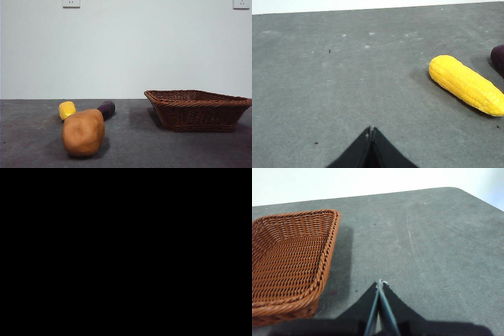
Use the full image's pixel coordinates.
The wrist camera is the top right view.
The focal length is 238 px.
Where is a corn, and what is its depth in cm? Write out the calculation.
Location: (467, 85)
Edge pixels: (460, 100), (478, 73)
Size in the image = √((478 - 460)² + (100 - 73)²) = 32 px
Physical size ≈ 4.6 cm
Distance from the camera = focal length × physical size / size in the image = 238 × 4.6 / 32 = 34.2 cm
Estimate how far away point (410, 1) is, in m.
0.699
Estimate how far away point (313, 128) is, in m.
0.295
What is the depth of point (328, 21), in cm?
61.9
